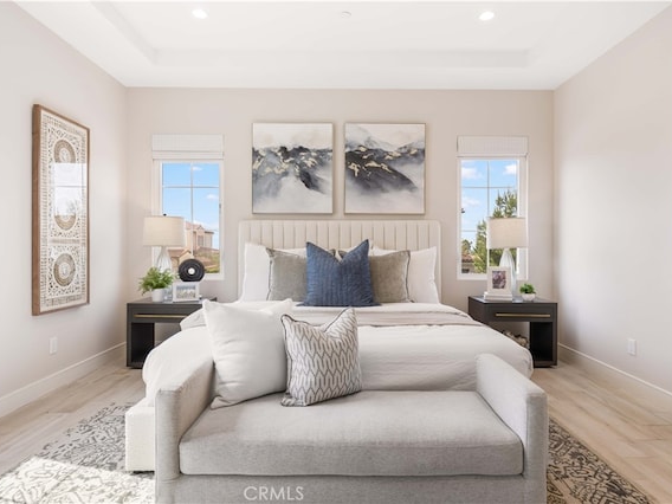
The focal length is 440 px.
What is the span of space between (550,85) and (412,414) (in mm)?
3918

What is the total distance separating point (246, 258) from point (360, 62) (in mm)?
2037

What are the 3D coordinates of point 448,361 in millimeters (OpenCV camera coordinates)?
(568, 549, 2184)

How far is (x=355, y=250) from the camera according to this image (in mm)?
3551

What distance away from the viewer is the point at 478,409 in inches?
71.4

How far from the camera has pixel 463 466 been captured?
1565 mm

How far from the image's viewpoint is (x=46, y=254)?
3.21 meters

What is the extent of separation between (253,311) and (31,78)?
8.40 feet

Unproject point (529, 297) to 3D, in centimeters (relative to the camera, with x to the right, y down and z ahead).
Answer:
(181, 43, 407)

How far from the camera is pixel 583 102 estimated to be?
3926mm

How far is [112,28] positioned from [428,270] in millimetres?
3140

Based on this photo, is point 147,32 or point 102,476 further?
point 147,32

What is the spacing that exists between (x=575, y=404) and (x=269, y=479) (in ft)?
7.97

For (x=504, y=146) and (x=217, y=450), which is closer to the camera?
(x=217, y=450)

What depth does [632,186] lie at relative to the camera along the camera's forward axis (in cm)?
329

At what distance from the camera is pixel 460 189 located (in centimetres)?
450

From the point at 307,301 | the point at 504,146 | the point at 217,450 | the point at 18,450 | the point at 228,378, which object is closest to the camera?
the point at 217,450

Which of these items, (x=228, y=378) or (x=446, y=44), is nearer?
(x=228, y=378)

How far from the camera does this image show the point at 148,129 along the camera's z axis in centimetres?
442

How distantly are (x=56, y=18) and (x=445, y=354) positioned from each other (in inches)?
138

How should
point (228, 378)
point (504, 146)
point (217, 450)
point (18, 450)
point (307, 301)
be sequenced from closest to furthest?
point (217, 450)
point (228, 378)
point (18, 450)
point (307, 301)
point (504, 146)

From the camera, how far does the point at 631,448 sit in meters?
2.36

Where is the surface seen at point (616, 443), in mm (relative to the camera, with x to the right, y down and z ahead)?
(1583, 1076, 2435)
